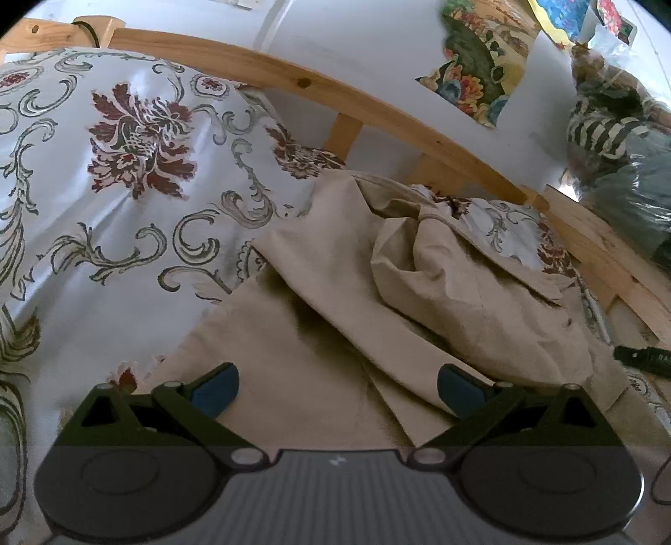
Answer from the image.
Report the point-to-point distance between the flowered bedspread @ [126, 176] and the wooden bed rail @ [318, 87]. I need it in centimeters. Roughly is fine. Write numbers in words.
Answer: Thirty-nine centimetres
If I'm looking through this camera, how far away is the wooden bed rail @ [318, 87]? I need it in centimeters. Roughly is fine. Write numbers in words.
Answer: Forty-six centimetres
Which of the surface at [544, 168] or the beige hooded jacket @ [440, 294] is the shorter distance from the camera?
Answer: The beige hooded jacket @ [440, 294]
What's the camera depth reading for the flowered bedspread @ [126, 176]? I need it in centimeters. Roughly is fine. Write numbers in words.
Answer: Twenty-one centimetres
Where along the depth axis is the surface at [154, 180], counting from the camera? I need it in centimeters. Roughly is fine. Write numbers in words.
Answer: Twenty-five centimetres
How far is the surface at [386, 395] from me, looking through this camera? I need it in centimeters. Roughly is fine. Write numbers in words.
Answer: Twenty centimetres
Estimate the camera's range to the surface at [194, 250]. I need it in centimeters. Roughly is fine. Write numbers in words.
Answer: Twenty-four centimetres
